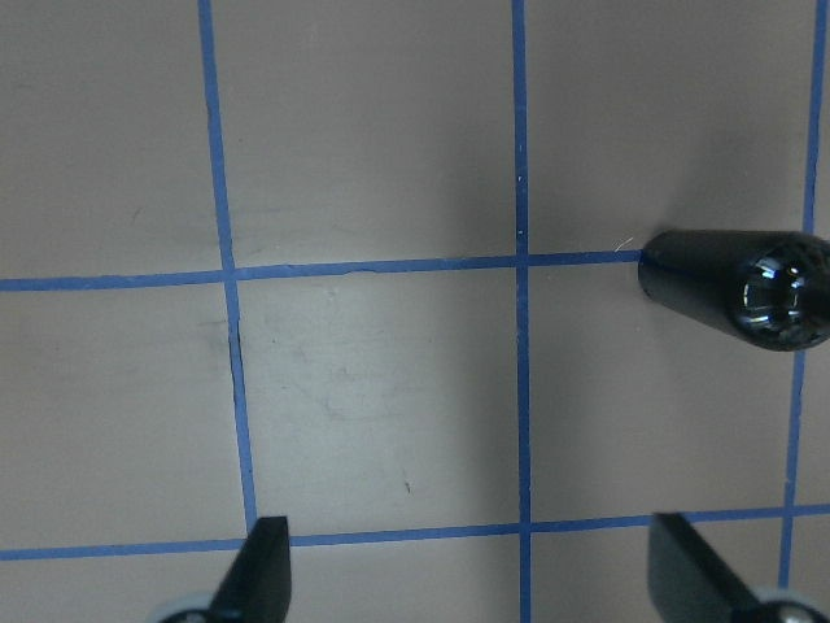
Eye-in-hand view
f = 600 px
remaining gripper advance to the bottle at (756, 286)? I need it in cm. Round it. 19 centimetres
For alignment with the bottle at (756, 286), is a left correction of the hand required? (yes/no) no
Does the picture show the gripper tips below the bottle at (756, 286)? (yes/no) yes
